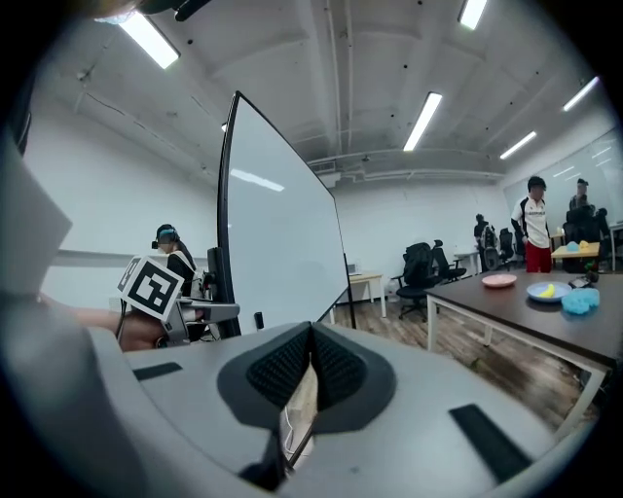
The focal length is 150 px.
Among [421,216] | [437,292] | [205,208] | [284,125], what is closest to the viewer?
[437,292]

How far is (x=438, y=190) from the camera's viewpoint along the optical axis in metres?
3.151

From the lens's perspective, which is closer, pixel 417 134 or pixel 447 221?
pixel 417 134

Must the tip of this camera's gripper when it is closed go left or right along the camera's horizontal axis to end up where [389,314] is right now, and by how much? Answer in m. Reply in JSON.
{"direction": "right", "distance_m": 1.407}

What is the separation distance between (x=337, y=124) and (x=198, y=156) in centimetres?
256.3

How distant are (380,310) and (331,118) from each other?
375.8 cm

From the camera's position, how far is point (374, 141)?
2897 millimetres

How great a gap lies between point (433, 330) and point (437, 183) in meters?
4.164

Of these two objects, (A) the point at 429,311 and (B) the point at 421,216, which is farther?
(B) the point at 421,216

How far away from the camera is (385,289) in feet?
10.364

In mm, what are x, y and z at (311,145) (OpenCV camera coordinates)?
(-46, -2256, 2785)

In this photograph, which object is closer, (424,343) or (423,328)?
(424,343)

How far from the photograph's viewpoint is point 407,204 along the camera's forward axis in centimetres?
327.4

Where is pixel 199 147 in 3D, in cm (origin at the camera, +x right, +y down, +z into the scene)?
(-209.9, -186.6, 193.9)

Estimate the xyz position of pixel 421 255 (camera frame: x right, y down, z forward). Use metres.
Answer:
(1.777, 0.097, 2.099)

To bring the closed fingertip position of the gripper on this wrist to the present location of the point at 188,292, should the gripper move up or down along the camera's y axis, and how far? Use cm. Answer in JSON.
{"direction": "down", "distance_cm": 31.0}

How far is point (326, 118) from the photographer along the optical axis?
6.941 ft

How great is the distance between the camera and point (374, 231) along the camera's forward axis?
336.8 cm

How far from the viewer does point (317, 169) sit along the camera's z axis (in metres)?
2.853

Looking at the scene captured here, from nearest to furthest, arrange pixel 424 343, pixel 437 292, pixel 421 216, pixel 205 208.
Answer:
1. pixel 437 292
2. pixel 424 343
3. pixel 205 208
4. pixel 421 216

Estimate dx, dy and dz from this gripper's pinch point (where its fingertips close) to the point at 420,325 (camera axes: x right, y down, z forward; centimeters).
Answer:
(158.0, 107.8, 165.0)

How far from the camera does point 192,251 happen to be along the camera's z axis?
2.253 meters

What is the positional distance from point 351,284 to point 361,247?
0.917m

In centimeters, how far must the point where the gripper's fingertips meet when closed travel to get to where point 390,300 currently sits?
361.2

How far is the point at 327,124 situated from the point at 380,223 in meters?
2.449

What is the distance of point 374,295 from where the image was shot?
329.7 cm

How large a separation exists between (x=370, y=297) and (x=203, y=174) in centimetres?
461.4
